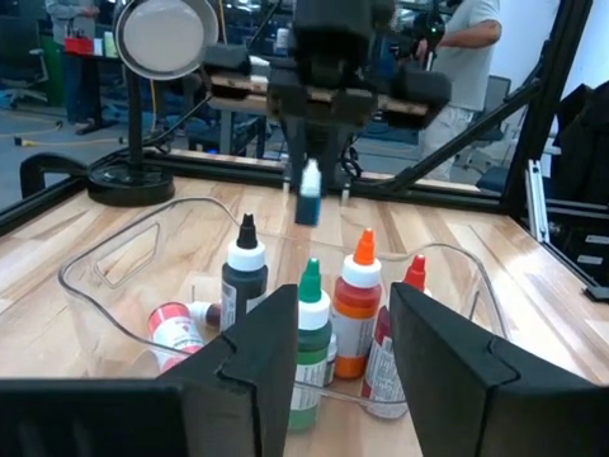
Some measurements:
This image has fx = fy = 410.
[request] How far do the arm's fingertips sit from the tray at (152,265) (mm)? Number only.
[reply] 394
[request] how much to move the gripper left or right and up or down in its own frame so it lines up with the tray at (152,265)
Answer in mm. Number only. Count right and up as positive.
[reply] [-187, -135]
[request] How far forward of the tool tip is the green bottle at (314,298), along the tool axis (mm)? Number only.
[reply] 123
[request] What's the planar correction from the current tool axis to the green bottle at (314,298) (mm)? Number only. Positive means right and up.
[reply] [-8, -67]
